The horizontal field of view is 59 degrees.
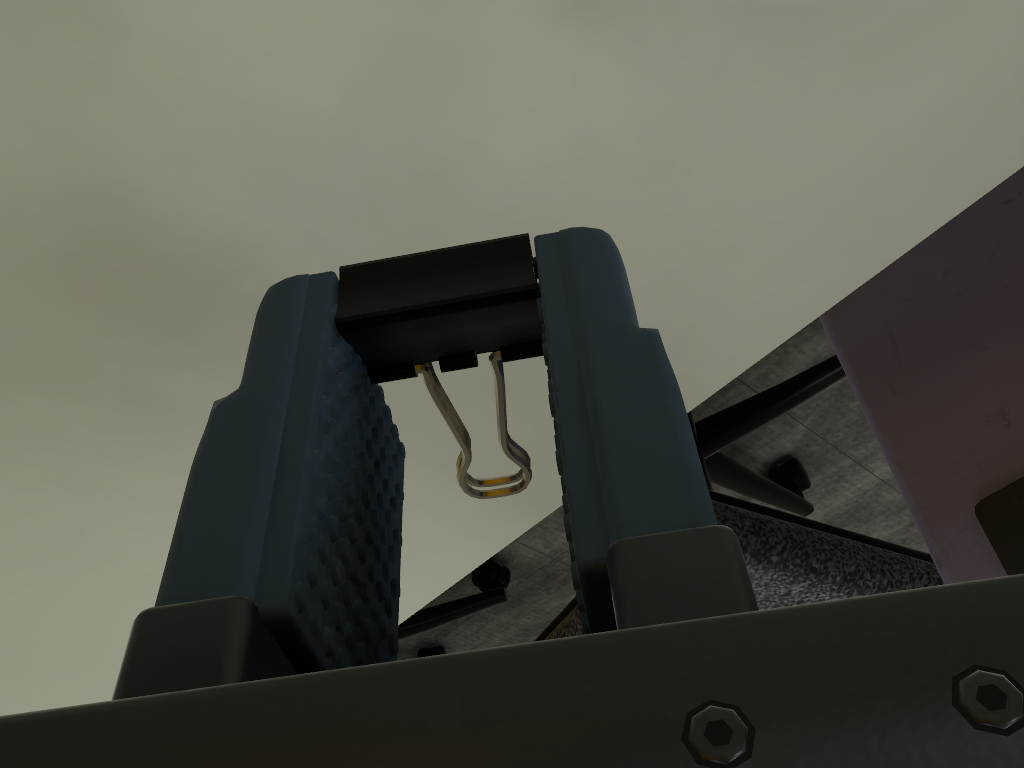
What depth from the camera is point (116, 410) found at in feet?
0.92

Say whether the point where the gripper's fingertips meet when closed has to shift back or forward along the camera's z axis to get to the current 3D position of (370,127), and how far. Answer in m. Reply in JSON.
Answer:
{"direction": "forward", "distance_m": 0.087}

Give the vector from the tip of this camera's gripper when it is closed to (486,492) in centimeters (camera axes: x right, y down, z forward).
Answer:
(0.3, 2.2, 1.9)

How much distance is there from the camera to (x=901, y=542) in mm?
1655

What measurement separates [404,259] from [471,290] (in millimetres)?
12

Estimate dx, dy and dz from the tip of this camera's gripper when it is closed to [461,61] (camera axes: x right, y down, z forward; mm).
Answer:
(-4, -70, 77)

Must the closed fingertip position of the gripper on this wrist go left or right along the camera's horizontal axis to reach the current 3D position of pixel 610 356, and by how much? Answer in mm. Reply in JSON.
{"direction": "right", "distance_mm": 18}

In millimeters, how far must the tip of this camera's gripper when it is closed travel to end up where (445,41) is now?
104

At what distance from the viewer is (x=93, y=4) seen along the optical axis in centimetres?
19.4

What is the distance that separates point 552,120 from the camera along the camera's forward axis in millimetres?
220

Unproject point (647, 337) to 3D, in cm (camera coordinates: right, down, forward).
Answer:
(1.5, -0.5, 9.9)

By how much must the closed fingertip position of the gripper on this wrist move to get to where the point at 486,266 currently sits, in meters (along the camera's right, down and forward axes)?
(0.004, -0.011, -0.016)

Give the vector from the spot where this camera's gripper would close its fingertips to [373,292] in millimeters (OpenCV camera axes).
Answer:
(-11, -8, -15)

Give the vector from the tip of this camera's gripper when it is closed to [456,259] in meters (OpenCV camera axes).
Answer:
(0.000, -0.012, -0.014)

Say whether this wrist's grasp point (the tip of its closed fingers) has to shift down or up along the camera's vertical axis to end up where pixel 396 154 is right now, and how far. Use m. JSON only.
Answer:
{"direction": "up", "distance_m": 0.053}

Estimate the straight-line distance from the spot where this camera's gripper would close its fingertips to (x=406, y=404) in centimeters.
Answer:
15.6

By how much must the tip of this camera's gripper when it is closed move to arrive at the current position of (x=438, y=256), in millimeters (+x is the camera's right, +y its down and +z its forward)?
(-2, -12, -13)

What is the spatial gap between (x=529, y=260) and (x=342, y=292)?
25 mm

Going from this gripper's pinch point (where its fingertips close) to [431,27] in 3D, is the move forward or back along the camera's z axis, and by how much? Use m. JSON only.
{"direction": "forward", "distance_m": 0.071}
